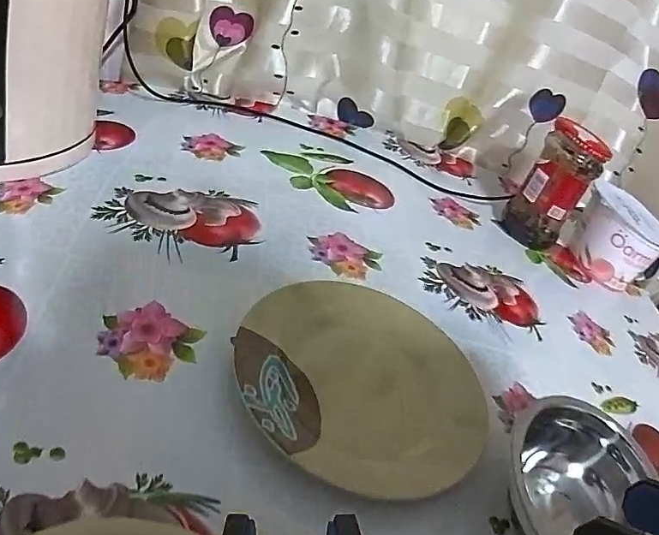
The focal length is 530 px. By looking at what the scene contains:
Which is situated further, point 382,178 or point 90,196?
point 382,178

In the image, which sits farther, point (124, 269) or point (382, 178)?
point (382, 178)

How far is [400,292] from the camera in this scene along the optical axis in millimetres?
380

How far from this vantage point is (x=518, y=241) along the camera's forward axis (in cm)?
53.1

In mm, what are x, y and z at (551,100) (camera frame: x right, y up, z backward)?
(246, 199, -540)

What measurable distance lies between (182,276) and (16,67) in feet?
0.65

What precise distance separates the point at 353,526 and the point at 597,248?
0.52 m

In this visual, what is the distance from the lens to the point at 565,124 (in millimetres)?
467

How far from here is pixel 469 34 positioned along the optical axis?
0.53 meters

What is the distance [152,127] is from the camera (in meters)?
0.48

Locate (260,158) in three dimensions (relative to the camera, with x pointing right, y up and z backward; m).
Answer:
(-0.062, 0.103, -0.482)

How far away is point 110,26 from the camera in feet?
1.58

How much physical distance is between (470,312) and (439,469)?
16.5 centimetres

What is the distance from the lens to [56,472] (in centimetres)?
19.8

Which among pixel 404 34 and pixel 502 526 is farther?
pixel 404 34

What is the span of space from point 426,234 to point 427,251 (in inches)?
1.09

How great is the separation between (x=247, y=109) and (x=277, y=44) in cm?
8.3

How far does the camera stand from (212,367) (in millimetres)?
273

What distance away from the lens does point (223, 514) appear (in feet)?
0.69

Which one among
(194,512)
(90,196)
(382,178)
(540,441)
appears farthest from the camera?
(382,178)

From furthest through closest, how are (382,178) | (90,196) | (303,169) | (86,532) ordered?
(382,178)
(303,169)
(90,196)
(86,532)

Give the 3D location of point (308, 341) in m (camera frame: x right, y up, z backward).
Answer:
(-0.012, -0.042, -0.297)

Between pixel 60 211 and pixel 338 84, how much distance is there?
1.128 feet
